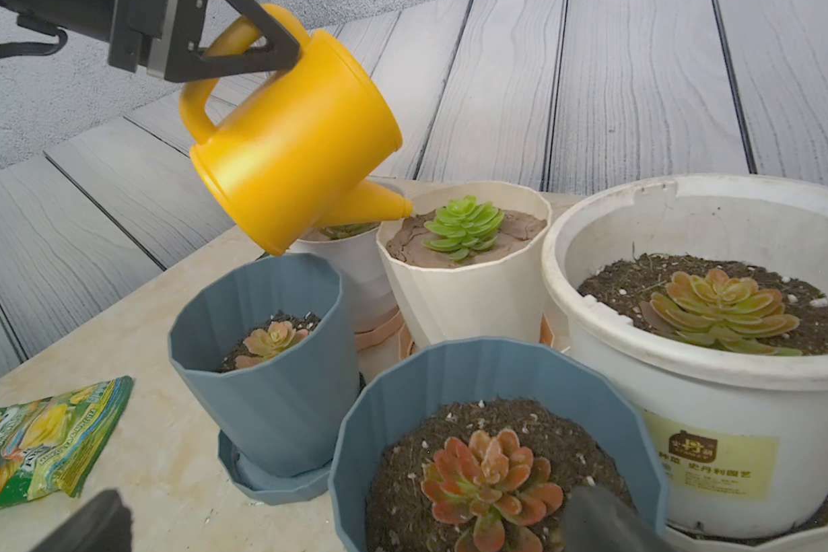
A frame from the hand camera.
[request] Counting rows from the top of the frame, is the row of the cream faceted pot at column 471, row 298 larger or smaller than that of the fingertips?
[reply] Smaller
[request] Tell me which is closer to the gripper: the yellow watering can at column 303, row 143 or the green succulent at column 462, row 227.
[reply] yellow watering can
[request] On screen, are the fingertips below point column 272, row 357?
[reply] Yes
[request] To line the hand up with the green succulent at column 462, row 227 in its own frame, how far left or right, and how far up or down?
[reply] Right: 8.0 centimeters, down: 5.6 centimeters
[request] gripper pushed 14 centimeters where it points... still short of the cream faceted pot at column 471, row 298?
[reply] Yes
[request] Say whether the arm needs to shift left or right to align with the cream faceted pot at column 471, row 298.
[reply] right
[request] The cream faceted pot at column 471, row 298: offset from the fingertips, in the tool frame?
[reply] Right: 7.9 centimeters, down: 8.5 centimeters, forward: 19.8 centimeters
